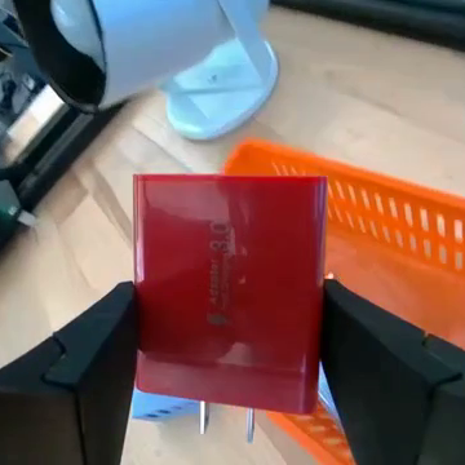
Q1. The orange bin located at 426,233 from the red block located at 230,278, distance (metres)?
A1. 0.14

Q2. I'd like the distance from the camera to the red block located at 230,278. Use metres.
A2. 0.10

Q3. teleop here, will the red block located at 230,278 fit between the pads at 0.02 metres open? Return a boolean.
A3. false

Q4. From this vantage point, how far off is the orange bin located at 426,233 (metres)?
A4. 0.19

